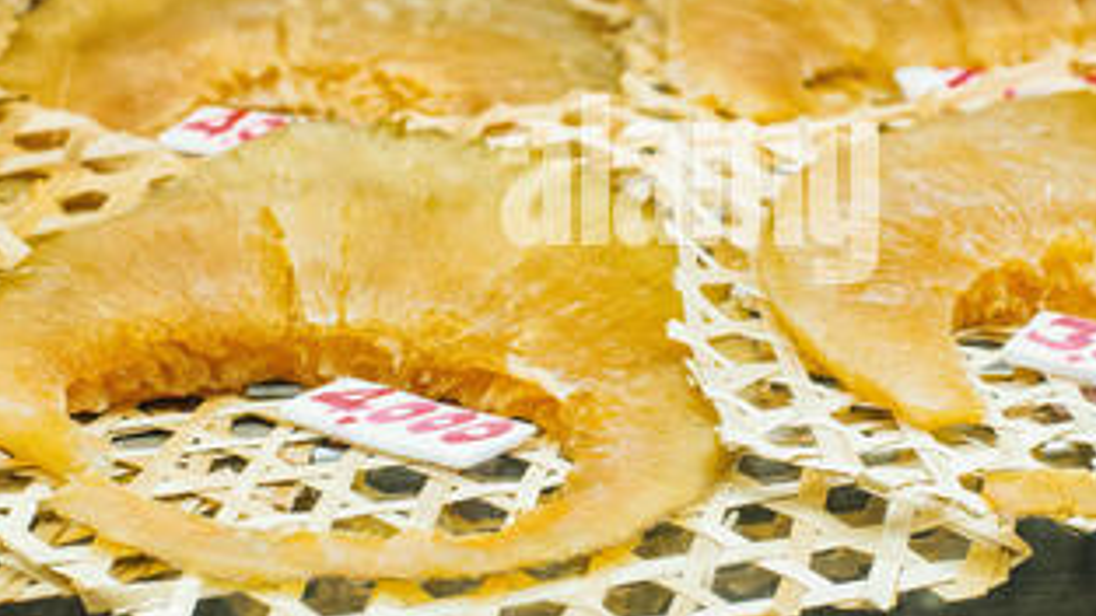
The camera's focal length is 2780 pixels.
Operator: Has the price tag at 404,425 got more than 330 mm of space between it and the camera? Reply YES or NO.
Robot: YES
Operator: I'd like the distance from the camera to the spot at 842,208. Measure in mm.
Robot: Roughly 775 mm
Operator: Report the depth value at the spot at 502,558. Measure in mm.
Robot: Roughly 643 mm
